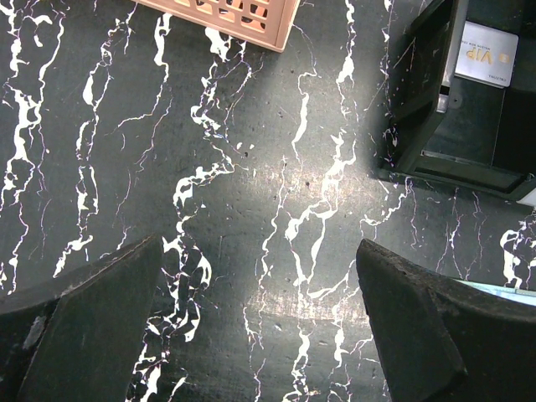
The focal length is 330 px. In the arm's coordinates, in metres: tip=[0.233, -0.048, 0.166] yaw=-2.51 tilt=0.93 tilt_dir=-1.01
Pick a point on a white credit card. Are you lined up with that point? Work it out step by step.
White credit card: pixel (487, 56)
Where the gripper would land if lowered vertically: (246, 232)
Offset right in the image ≈ 0.235 m
Offset up in the image ≈ 0.172 m
Image right, in the arm's axes = (cos(yaw), sin(yaw)) = (cos(-2.51), sin(-2.51)) = (-0.807, -0.590)
Image up, in the arm's axes = (-sin(yaw), cos(yaw)) = (0.590, -0.807)
Move = offset right × image right + offset up × image up = 0.235 × (-0.807, -0.590) + 0.172 × (0.590, -0.807) = (-0.088, -0.277) m
Goal = tip + move = (0.233, -0.048) + (-0.088, -0.277) = (0.145, -0.325) m
Length of the move = √((-0.088)² + (-0.277)²) = 0.291 m
Lined up (within 0.02 m)? 0.291 ≥ 0.02, so no
